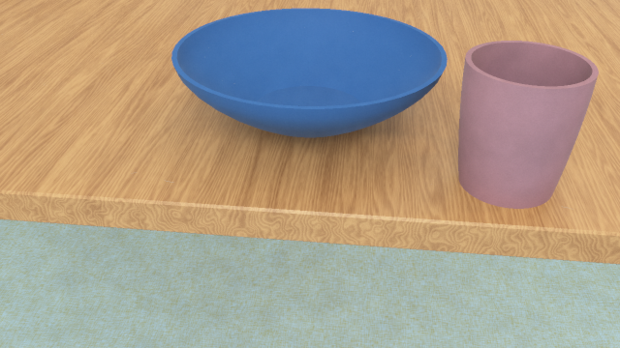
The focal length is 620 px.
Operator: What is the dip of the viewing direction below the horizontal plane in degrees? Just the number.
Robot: 32
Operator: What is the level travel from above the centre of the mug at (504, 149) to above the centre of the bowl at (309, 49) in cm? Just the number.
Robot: 20.2
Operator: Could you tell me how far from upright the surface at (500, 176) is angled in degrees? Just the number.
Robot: 7
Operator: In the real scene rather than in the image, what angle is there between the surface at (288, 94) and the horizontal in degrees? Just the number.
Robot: 0
